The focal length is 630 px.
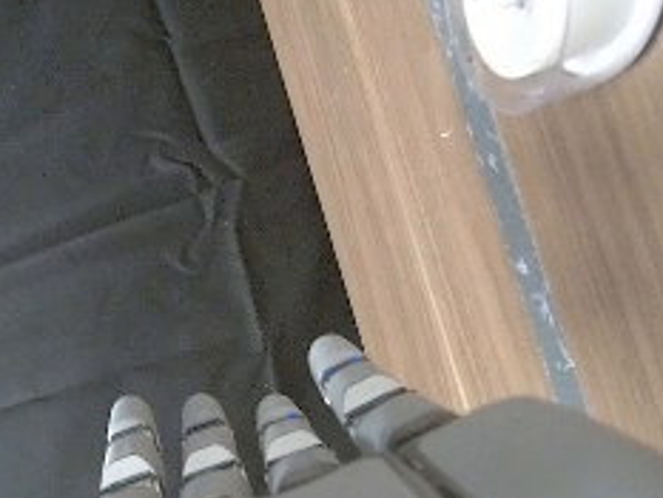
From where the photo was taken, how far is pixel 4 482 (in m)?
0.43

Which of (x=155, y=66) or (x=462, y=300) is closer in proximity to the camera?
(x=462, y=300)

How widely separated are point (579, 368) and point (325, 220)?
293mm

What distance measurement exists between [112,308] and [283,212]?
150mm

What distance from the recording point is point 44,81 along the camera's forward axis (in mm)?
500

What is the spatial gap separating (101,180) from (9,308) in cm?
12.0

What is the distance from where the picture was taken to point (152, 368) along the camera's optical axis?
0.47 metres

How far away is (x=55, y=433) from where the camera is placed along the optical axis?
443 millimetres

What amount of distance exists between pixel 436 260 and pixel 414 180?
0.121 feet

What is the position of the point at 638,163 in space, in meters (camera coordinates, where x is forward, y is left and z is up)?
(0.199, -0.072, 0.018)

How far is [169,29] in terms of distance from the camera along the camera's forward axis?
0.53 metres

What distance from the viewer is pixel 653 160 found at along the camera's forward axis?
194 mm

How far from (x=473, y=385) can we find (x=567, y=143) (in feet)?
0.46

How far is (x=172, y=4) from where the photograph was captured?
20.92 inches

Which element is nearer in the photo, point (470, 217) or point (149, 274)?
point (470, 217)

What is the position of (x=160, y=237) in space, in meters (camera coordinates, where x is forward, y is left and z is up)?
(0.490, 0.132, 0.010)

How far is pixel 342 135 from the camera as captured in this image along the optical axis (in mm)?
431

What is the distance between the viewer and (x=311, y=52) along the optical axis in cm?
44.8

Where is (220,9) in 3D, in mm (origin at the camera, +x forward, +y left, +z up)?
(537, 93, 177)

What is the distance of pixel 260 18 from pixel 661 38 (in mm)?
403
